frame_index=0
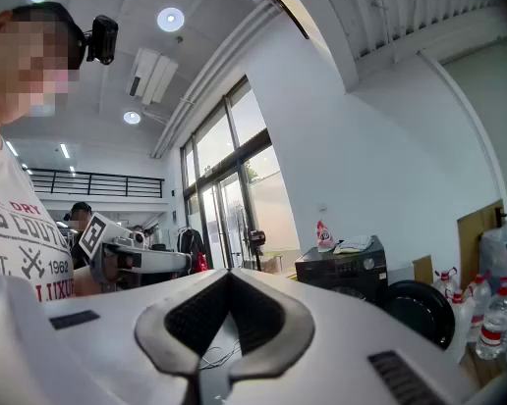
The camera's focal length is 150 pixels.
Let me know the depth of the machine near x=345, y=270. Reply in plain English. It's 82 cm away.
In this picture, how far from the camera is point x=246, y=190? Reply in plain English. It's roughly 275 cm from the lens.
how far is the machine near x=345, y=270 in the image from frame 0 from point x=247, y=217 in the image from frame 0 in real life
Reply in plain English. My estimate is 204 cm.
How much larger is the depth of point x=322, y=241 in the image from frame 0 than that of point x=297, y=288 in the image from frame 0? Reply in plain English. Estimated 105 cm.
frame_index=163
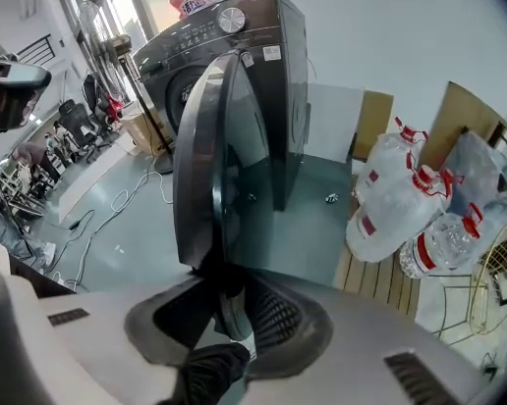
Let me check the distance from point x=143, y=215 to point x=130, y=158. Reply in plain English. Around 112 cm, point to point.
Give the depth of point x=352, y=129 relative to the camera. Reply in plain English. About 74 cm from the camera.
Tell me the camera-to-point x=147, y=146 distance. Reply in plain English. Looks like 125 cm.
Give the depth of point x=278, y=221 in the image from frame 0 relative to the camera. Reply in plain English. About 237 cm from the camera.
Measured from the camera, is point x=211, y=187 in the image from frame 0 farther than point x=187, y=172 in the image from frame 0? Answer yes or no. no
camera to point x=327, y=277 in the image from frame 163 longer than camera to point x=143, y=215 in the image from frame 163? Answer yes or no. no
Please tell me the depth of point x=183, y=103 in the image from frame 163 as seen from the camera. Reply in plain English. Maybe 48 cm.
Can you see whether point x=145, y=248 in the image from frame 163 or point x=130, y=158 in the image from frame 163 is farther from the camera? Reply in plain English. I think point x=130, y=158 in the image from frame 163.
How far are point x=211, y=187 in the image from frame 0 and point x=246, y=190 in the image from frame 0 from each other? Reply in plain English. I'd say 113 cm.
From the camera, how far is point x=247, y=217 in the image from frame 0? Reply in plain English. 274 cm from the camera.
